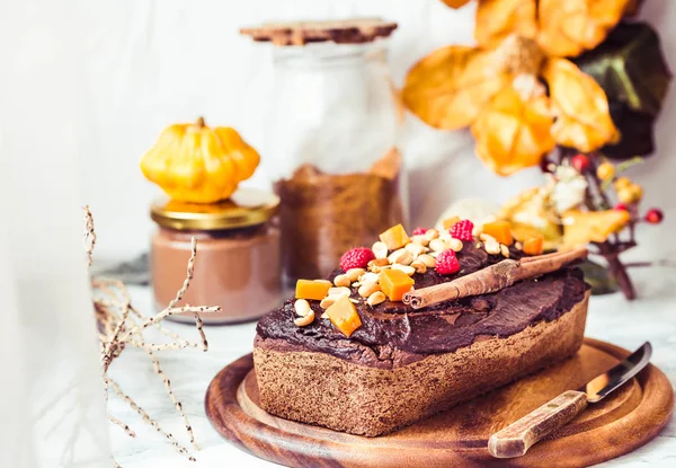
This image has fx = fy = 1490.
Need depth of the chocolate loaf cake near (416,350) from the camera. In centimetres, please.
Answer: Looking through the camera, the chocolate loaf cake near (416,350) is about 82.8 centimetres away.
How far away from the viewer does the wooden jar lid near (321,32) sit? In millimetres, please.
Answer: From where the picture was taken, the wooden jar lid near (321,32) is about 1062 millimetres away.
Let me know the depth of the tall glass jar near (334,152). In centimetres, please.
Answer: The distance from the camera to the tall glass jar near (334,152) is 111.7 centimetres.
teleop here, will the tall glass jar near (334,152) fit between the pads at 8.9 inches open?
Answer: Yes
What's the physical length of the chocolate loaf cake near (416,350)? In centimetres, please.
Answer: From one end to the other, the chocolate loaf cake near (416,350) is roughly 19.1 centimetres.
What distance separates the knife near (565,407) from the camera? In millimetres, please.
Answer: Relative to the camera, the knife near (565,407) sits at a depth of 828 millimetres.
